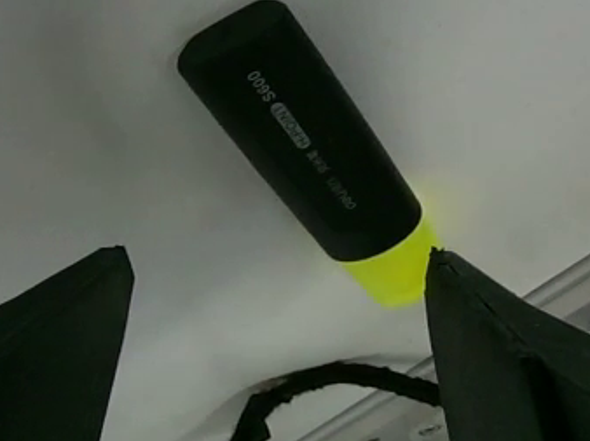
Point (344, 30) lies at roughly 5.3 in from the camera.
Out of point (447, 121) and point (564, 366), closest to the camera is point (564, 366).
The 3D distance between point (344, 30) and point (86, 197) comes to 2.8 in.
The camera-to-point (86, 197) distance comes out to 6.3 in.
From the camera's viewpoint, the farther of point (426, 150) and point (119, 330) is point (426, 150).
